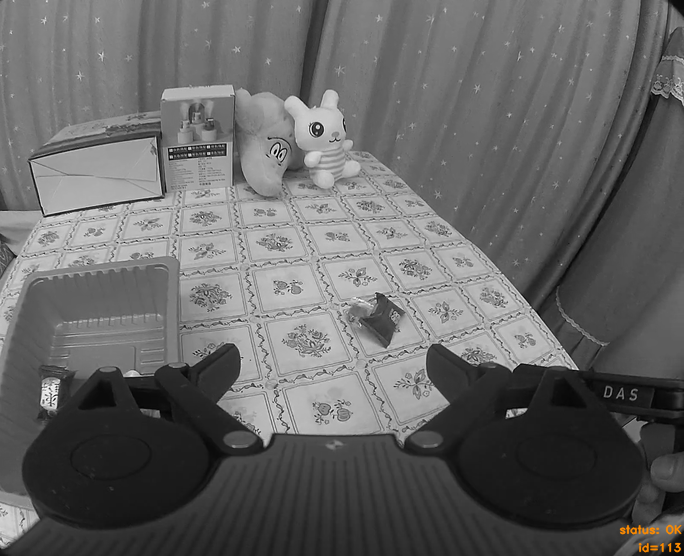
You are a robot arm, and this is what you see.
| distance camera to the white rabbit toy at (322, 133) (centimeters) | 56.0 |
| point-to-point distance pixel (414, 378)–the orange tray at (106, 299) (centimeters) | 37.3 |
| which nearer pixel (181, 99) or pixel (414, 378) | pixel (414, 378) |
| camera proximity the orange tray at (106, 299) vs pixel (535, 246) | orange tray at (106, 299) |
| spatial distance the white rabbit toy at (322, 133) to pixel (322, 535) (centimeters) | 60.2 |
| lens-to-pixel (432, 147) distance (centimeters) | 90.1 |
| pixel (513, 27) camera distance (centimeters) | 58.8 |
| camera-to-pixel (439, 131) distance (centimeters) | 86.2 |
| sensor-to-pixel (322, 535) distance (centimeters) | 3.6 |
